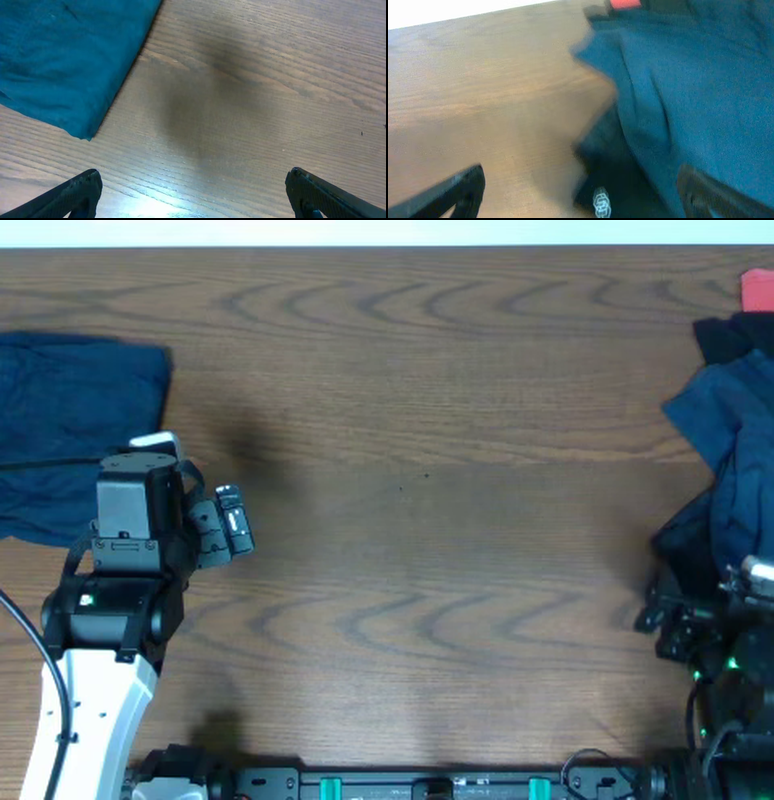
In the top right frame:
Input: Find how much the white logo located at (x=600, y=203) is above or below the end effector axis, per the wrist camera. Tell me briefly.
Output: Moving 0.111 meters down aligns it.
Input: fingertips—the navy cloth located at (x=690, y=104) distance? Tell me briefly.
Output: It measures 0.210 meters.
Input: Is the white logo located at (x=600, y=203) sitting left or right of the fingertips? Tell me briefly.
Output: Right, that's it.
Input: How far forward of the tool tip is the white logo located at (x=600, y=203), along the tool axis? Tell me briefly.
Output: That'd be 0.079 meters.
